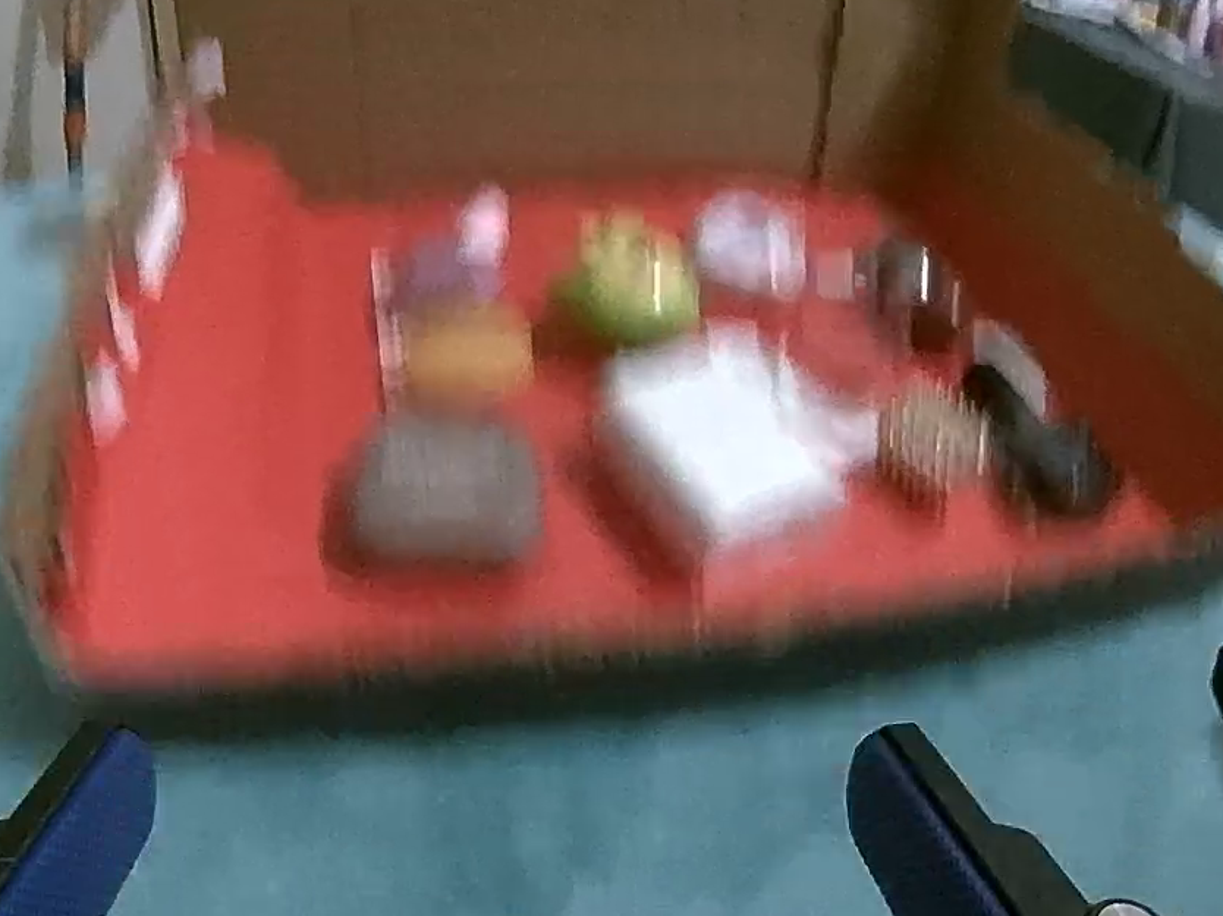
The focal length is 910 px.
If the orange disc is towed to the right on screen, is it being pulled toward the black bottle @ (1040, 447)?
Yes.
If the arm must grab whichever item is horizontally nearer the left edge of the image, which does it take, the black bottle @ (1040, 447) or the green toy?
The green toy.
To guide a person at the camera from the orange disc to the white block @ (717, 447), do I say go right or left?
Right.
